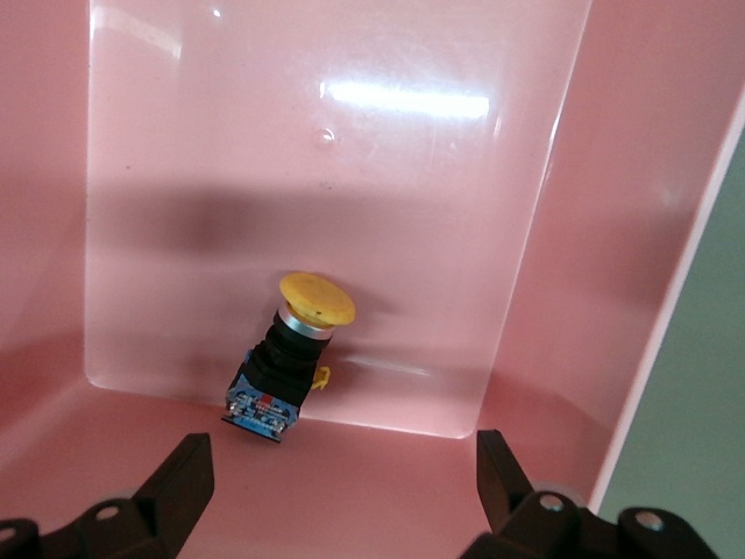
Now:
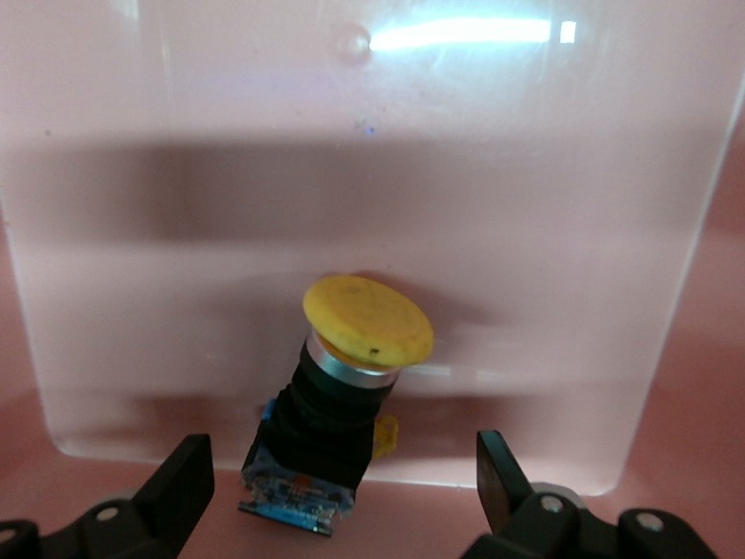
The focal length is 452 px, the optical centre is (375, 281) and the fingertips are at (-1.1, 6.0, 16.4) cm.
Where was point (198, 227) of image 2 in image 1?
[217, 239]
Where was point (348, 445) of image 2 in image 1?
[298, 376]
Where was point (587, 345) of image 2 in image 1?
[453, 332]
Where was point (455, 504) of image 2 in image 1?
[364, 436]
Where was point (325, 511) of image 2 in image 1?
[278, 423]
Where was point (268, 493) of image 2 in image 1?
[242, 407]
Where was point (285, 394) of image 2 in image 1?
[260, 345]
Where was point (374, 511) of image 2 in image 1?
[310, 436]
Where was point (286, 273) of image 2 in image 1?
[268, 269]
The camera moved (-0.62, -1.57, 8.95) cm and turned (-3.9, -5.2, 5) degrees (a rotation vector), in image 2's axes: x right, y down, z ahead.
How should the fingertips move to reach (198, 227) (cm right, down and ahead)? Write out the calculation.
In image 1: (217, 239)
Lens distortion: small
With the camera's turn undone = (217, 239) rotated by (3.9, 5.2, -5) degrees = (256, 221)
Parallax in x = 256 - 198 = 58 px
Pixels from centre = 256 - 375 = -119 px
Depth = (focal length * move right - pixels from centre * move ahead) / parallax = (452 * (-0.62) - (-119) * 8.95) / 58 = (-280.24 - (-1065.05)) / 58 = 784.81 / 58 = 13.5 cm
Right of the camera = (x - centre x) * depth / focal length = (198 - 375) * 13.5 / 452 = -5.3 cm
Down from the camera = (y - centre y) * depth / focal length = (227 - 281) * 13.5 / 452 = -1.6 cm
Offset = (right, down, depth) - fingertips = (-5.3, -1.6, 13.5) - (-1.1, 6.0, 16.4) = (-4.2, -7.6, -2.9) cm
Is that point where the fingertips would close? no
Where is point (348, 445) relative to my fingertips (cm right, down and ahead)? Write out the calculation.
In image 1: (298, 376)
Lens distortion: small
With the camera's turn undone = (298, 376) rotated by (3.9, 5.2, -5) degrees = (347, 348)
Parallax in y = 348 - 445 = -97 px
Pixels from centre = 348 - 281 = 67 px
Depth = (focal length * move down - pixels from centre * move ahead) / parallax = (452 * (-1.57) - 67 * 8.95) / (-97) = (-709.64 - 599.65) / (-97) = -1309.29 / (-97) = 13.5 cm
Right of the camera = (x - centre x) * depth / focal length = (348 - 375) * 13.5 / 452 = -0.8 cm
Down from the camera = (y - centre y) * depth / focal length = (445 - 281) * 13.5 / 452 = 4.9 cm
Offset = (right, down, depth) - fingertips = (-0.8, 4.9, 13.5) - (-1.1, 6.0, 16.4) = (0.3, -1.1, -2.9) cm
Is that point where the fingertips would close? maybe
